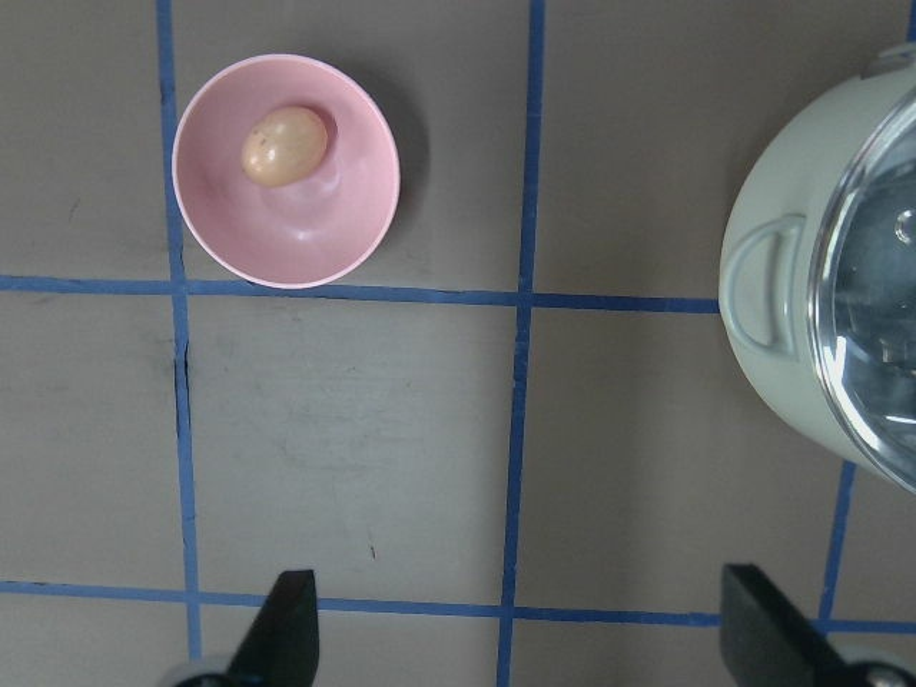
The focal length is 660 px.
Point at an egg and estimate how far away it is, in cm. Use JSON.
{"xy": [284, 146], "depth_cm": 41.7}
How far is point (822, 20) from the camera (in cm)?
42.2
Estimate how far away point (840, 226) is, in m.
0.332
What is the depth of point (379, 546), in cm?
49.2
